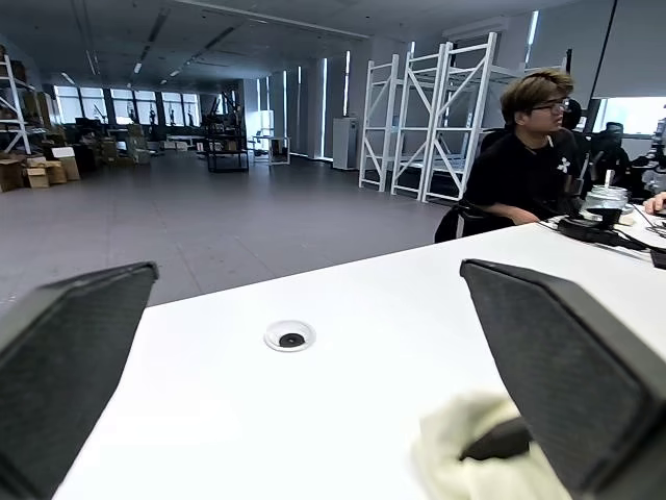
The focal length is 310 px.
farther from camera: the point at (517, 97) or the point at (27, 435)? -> point at (517, 97)
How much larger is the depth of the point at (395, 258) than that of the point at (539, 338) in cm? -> 59.1
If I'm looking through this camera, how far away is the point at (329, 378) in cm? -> 32.1
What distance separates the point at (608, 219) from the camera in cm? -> 79.7
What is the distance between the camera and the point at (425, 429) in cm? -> 26.7
